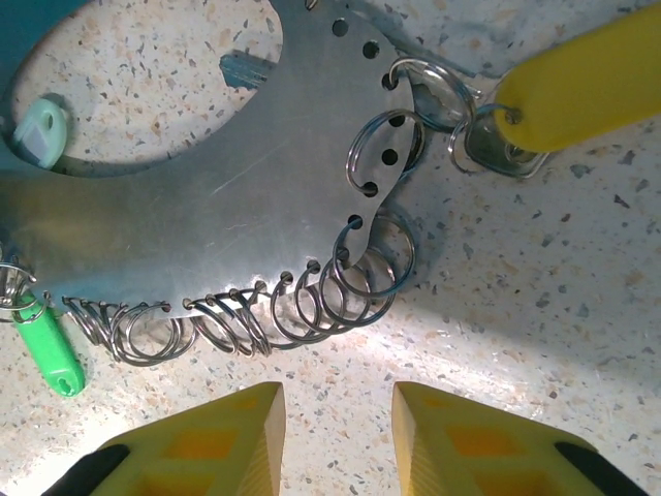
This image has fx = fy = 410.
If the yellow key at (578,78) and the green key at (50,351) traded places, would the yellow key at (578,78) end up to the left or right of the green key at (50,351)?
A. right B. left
B.
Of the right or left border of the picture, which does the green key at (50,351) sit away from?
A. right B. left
A.
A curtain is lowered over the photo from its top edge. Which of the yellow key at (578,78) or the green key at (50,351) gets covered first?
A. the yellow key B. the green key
A.
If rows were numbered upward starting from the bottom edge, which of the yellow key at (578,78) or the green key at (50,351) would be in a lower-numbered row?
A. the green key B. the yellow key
A.
